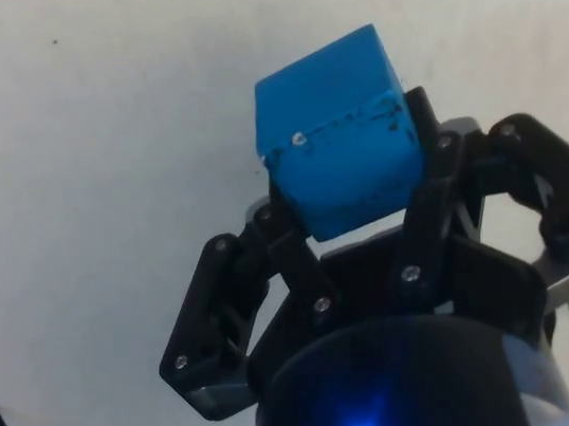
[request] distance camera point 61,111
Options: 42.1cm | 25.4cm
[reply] 42.1cm
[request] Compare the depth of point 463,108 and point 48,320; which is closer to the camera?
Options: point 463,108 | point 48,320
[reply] point 463,108
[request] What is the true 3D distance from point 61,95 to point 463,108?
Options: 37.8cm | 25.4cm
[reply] 25.4cm
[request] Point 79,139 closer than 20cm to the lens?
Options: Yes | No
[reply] No
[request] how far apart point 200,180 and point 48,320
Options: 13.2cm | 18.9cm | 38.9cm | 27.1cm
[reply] 18.9cm
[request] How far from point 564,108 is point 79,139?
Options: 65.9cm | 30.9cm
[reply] 30.9cm
